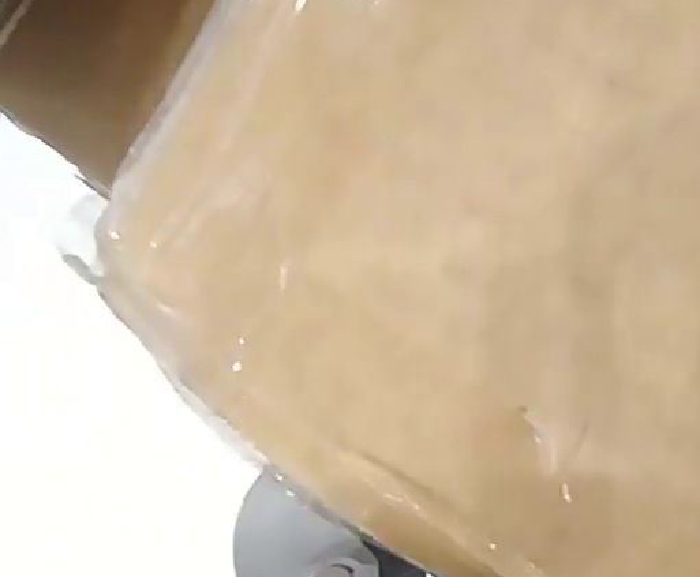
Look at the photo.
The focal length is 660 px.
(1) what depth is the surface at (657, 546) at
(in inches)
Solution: Approximately 2.7 in
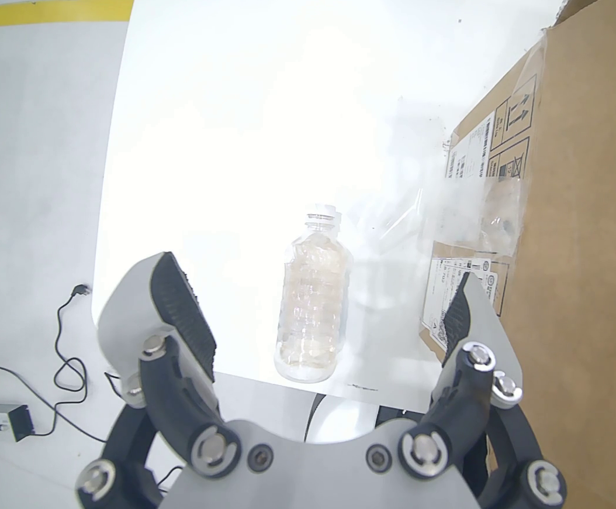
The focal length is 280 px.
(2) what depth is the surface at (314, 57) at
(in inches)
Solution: Approximately 12.4 in
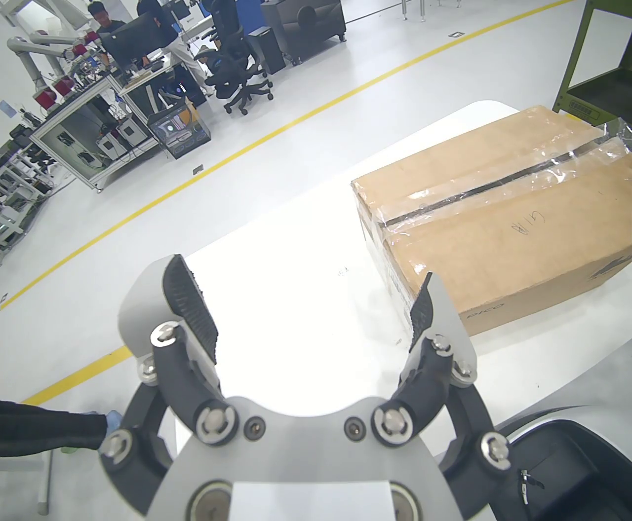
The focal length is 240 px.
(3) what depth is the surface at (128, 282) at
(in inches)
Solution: Approximately 67.4 in
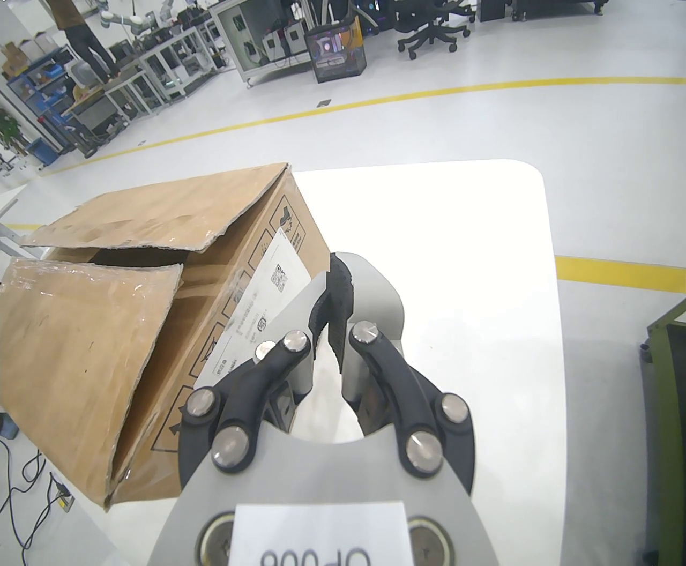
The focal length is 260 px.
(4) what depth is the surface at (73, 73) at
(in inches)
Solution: Approximately 143.1 in
